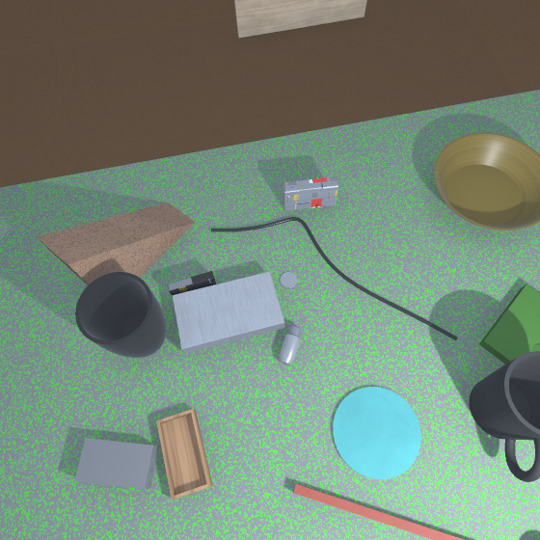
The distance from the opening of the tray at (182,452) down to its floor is 0.4 inches.
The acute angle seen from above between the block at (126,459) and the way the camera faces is 81°.
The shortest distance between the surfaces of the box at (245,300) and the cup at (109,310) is 0.5 inches.
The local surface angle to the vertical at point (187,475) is 90°.
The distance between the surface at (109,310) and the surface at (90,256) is 3.1 inches.
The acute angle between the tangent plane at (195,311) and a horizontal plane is 0°.
